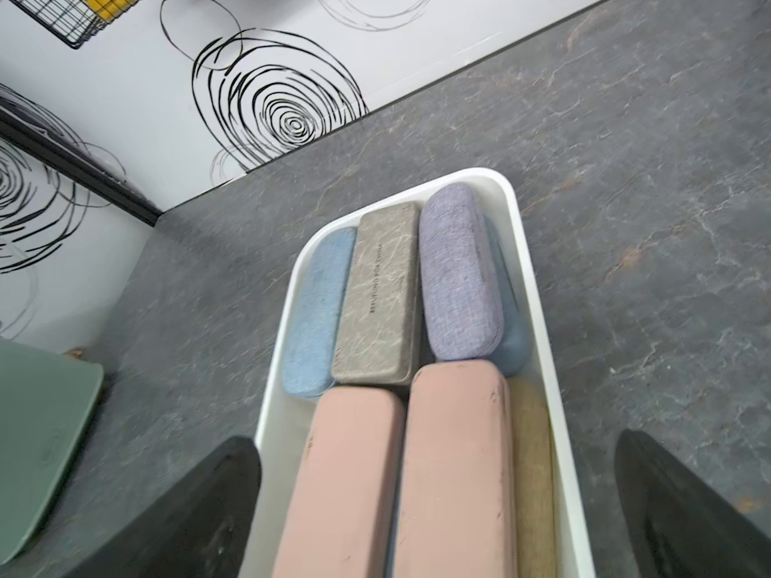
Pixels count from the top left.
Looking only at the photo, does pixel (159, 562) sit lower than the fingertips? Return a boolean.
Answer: true
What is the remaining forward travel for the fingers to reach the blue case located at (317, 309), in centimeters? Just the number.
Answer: 22.5
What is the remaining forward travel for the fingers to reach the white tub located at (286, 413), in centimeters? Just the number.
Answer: 17.5
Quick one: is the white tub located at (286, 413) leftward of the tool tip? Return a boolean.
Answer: true
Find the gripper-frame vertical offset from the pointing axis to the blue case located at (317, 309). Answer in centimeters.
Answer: down: 12.7
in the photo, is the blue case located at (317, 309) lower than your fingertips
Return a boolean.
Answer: false
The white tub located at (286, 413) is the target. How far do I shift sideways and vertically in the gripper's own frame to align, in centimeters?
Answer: left: 13.6 / down: 19.6
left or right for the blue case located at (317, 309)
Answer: left
